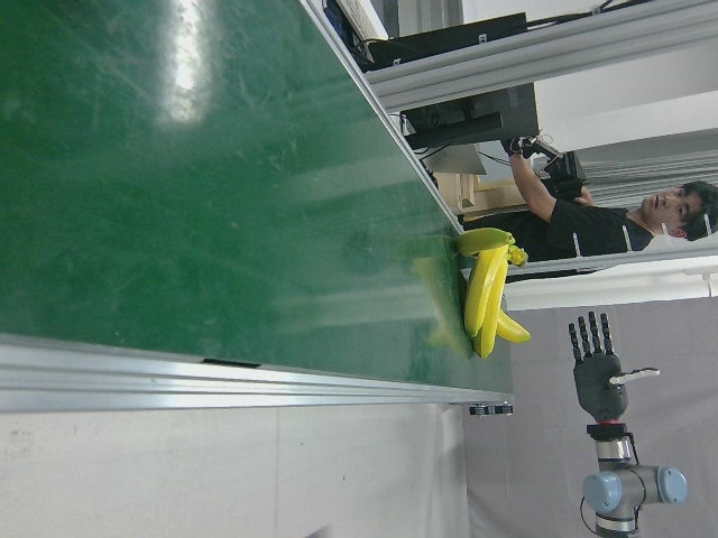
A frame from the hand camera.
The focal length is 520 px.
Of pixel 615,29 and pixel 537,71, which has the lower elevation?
Pixel 537,71
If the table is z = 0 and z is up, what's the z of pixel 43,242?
Approximately 0.0 cm
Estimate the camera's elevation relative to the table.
Approximately 14.1 cm
